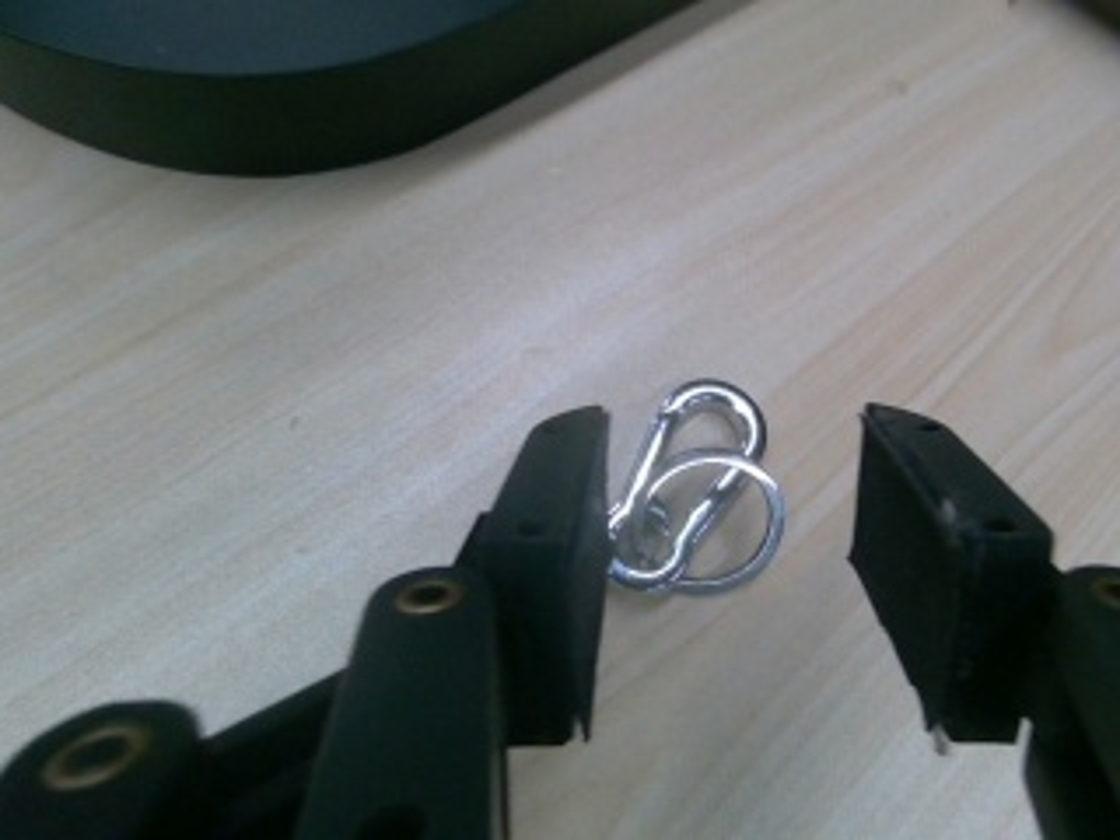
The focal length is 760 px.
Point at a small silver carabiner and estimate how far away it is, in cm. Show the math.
Pixel: (642, 568)
Edge pixels: (696, 383), (696, 593)
Span in the image = 593 - 383 = 210 px
Actual span ≈ 4.4 cm
Distance from the camera = focal length · actual span / span in the image = 760 · 4.4 / 210 = 15.9 cm
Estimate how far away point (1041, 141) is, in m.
0.211
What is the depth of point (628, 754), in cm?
13.7
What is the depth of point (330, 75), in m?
0.138
